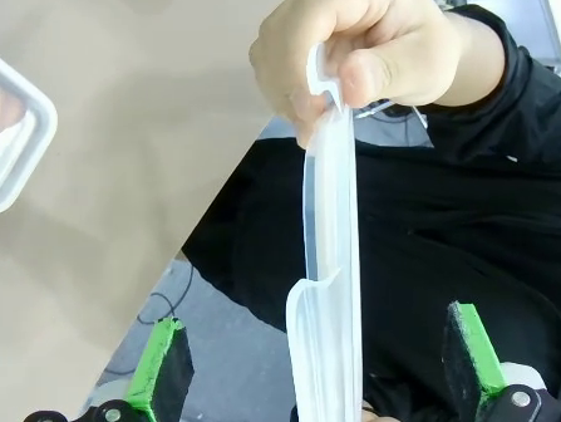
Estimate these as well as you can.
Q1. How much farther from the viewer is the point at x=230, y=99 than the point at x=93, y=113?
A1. 11.8 centimetres

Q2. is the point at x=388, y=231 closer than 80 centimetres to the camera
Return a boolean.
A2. true

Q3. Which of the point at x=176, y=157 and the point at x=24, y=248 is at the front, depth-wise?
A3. the point at x=24, y=248

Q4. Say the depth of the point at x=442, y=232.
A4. 53.8 centimetres

